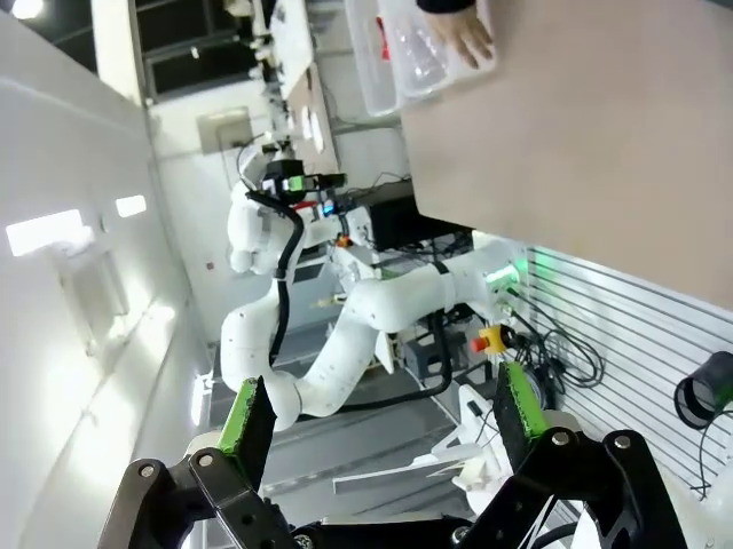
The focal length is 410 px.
Comparing pixel (572, 235) and pixel (207, 37), the smaller distance from the camera belongs to pixel (572, 235).
Comparing pixel (449, 102) and pixel (246, 73), the smaller distance from the camera belongs to pixel (449, 102).
Comparing pixel (564, 159) and pixel (664, 181), the smaller distance from the camera belongs to pixel (664, 181).
In this image, the depth of pixel (647, 299) is roughly 59.7 centimetres.
The straight-line distance between pixel (572, 235) and pixel (246, 73) is 424.1 centimetres.
